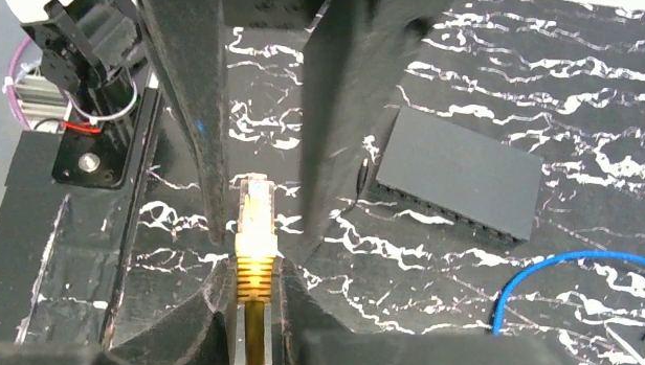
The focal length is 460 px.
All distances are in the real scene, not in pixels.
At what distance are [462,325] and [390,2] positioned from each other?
1.241ft

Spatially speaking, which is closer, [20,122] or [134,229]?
[134,229]

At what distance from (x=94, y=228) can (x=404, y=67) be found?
37.7cm

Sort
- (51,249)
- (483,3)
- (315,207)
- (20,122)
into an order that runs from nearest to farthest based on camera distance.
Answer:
1. (315,207)
2. (51,249)
3. (20,122)
4. (483,3)

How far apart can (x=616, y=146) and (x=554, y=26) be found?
18.2 centimetres

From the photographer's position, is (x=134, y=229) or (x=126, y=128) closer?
(x=134, y=229)

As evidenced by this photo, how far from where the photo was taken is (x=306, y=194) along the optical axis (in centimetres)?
15.9

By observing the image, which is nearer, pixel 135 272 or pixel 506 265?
pixel 135 272

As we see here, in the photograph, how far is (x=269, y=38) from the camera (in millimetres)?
545

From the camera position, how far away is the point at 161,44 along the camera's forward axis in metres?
0.10

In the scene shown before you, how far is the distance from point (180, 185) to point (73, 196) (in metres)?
0.10

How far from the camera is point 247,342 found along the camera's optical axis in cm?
12.5

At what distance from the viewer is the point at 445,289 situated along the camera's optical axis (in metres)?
0.44

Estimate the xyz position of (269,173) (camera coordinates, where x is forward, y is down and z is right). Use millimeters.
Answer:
(464, -9, -55)

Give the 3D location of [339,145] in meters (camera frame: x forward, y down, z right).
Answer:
(0.136, -0.011, 0.005)

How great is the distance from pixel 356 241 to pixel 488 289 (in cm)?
13.4

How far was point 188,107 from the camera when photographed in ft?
0.38

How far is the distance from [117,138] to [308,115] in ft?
1.17

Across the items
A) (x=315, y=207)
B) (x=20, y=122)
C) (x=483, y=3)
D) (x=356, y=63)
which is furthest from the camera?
(x=483, y=3)

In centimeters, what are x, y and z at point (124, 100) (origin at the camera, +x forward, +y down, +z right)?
(44.3, -8.2, -19.9)

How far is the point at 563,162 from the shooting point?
0.53 metres

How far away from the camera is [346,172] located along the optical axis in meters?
0.14

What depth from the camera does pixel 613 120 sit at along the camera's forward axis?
572mm
